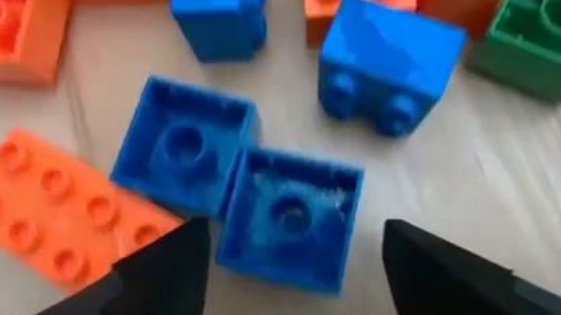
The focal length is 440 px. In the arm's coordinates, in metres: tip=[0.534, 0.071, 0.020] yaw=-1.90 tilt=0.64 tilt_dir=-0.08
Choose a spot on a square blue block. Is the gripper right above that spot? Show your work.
Square blue block: at (289, 216)
Going straight down, the gripper lands at: (301, 232)
Gap right in the picture: about -0.004 m
Gap up in the picture: about 0.004 m
Picture right, in the arm's axes = (cos(yaw), sin(yaw)) = (cos(-1.90), sin(-1.90)) = (-0.323, -0.946)
Picture up, in the arm's axes = (-sin(yaw), cos(yaw)) = (0.946, -0.323)
Move = gap right * picture right + gap up * picture up = -0.004 * (-0.323, -0.946) + 0.004 * (0.946, -0.323) = (0.005, 0.002) m
Goal = tip + move = (0.534, 0.071) + (0.005, 0.002) = (0.539, 0.073) m
Distance to move = sqrt(0.005^2 + 0.002^2) = 0.005 m
Lined up (within 0.02 m)? 0.005 < 0.02, so yes
